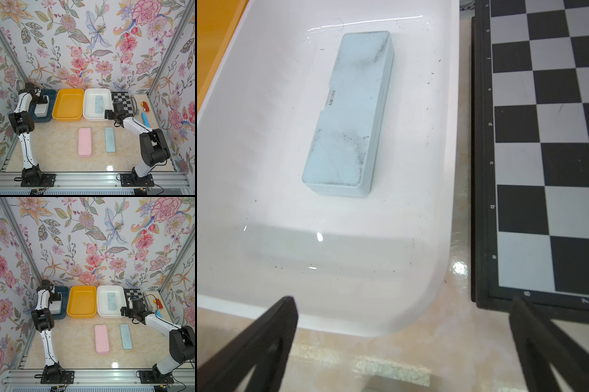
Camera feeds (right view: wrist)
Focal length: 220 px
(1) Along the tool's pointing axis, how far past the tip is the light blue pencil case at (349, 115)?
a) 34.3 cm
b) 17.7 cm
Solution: b) 17.7 cm
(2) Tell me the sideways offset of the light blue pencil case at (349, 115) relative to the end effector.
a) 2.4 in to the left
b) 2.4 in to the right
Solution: a) 2.4 in to the left
